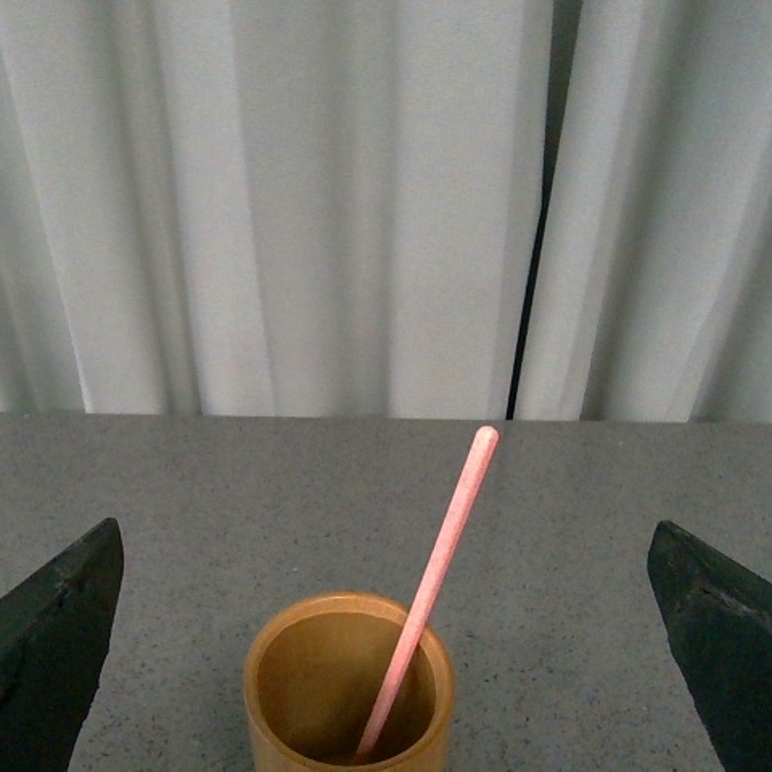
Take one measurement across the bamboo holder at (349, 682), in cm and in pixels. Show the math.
Real size ≈ 8.3 cm
Edges: (243, 681), (454, 681)
Size in the image = 454 - 243 = 211 px
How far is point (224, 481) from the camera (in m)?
0.573
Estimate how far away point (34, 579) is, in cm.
8.3
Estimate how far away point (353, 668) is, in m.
0.297
